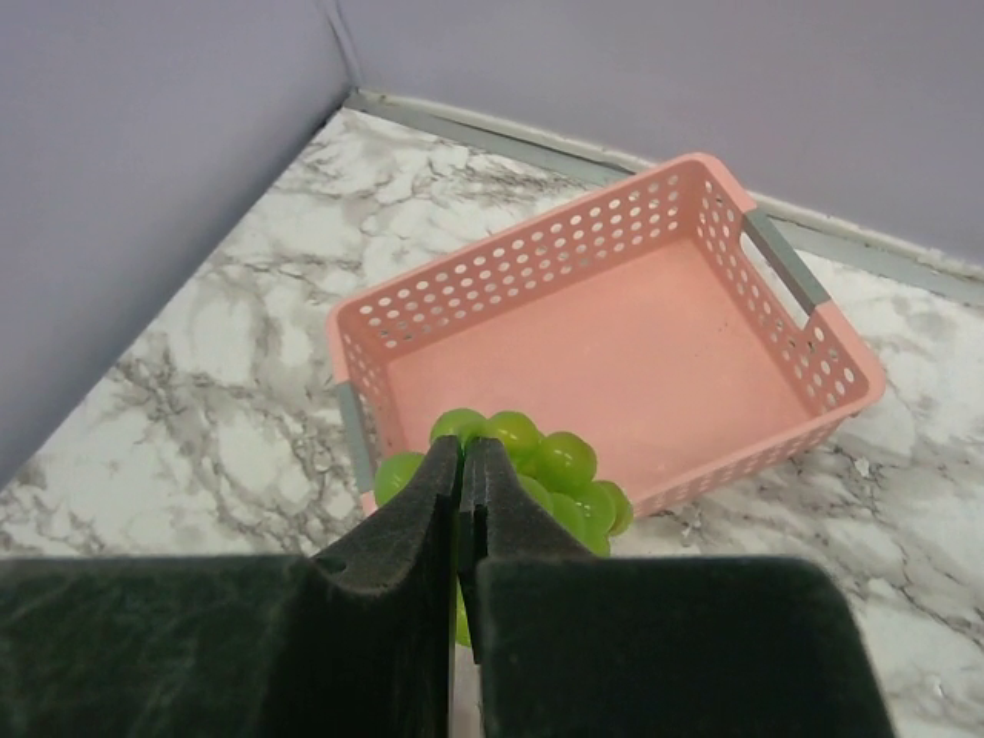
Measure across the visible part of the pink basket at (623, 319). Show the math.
Physical size ≈ 29.5 cm
Edges: (356, 464), (812, 275)
Size in pixels = √((812 − 356)² + (464 − 275)²) = 494 px
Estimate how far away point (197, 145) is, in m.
0.580
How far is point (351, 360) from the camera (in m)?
0.417
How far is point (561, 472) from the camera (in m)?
0.182
